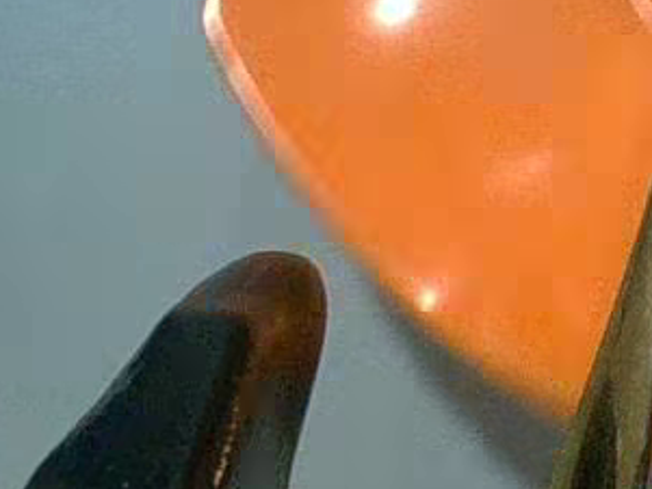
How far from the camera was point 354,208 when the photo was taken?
0.135 m

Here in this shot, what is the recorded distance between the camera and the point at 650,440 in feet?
0.321

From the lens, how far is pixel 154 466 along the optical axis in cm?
6.7

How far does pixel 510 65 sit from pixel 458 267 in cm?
4.5

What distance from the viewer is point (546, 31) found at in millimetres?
153

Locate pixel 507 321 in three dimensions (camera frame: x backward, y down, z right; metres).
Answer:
(-0.113, 0.010, 0.024)

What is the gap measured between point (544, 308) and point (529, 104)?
4.6 centimetres

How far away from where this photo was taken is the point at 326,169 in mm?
141

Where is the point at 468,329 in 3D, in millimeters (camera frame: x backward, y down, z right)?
(-112, 11, 18)

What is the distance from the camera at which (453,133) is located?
14.4cm

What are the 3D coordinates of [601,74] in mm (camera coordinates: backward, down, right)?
(-148, -29, 47)

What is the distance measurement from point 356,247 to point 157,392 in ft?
0.200

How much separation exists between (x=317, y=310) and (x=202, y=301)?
0.021m

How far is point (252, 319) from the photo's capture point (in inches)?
3.30

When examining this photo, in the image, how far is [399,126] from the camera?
14.5 centimetres

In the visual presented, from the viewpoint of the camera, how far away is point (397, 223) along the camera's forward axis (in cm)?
13.2
